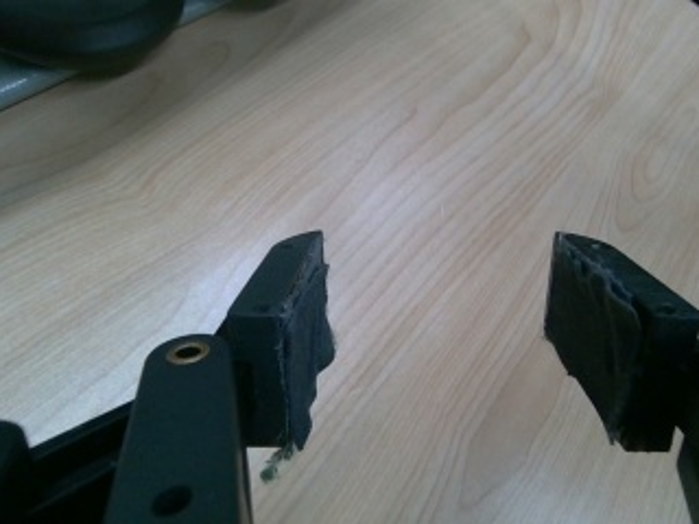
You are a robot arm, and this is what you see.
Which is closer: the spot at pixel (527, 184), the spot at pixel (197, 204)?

the spot at pixel (197, 204)

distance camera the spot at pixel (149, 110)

8.7 inches

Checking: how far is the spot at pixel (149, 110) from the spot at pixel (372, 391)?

6.3 inches

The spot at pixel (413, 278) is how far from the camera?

8.3 inches

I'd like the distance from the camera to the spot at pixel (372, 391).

7.2 inches

